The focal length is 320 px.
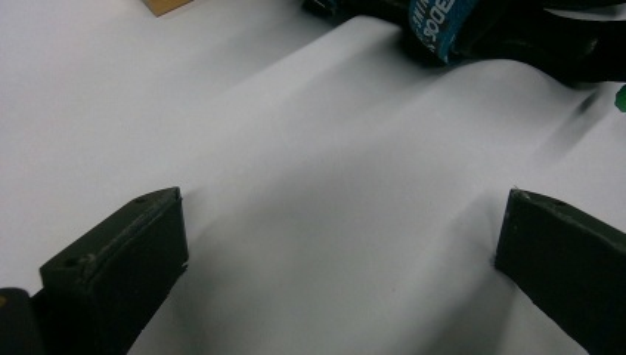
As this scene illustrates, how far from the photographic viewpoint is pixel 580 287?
0.220 feet

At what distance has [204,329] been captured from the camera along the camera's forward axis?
0.265 ft

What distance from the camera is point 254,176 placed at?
111 millimetres

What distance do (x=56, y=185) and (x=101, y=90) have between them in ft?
0.133

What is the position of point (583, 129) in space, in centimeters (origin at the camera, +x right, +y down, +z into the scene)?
(10.3, -1.8, 12.0)

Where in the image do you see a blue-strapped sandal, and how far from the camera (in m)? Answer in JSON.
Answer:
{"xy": [443, 22], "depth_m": 0.112}

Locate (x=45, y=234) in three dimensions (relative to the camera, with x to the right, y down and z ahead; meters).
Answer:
(-0.077, 0.016, 0.091)

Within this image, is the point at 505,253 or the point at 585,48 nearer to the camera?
the point at 505,253

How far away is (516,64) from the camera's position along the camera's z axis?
13.7 cm

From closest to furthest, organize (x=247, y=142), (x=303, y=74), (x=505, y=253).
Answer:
(x=505, y=253) → (x=247, y=142) → (x=303, y=74)

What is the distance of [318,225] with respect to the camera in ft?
0.304

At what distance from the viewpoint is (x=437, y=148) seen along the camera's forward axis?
120 mm

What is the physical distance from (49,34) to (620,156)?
8.80 inches

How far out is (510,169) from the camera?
0.330 ft

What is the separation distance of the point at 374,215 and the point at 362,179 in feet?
0.039

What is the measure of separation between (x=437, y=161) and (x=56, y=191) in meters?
0.126

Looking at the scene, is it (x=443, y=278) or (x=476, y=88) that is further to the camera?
(x=476, y=88)

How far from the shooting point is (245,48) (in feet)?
0.466
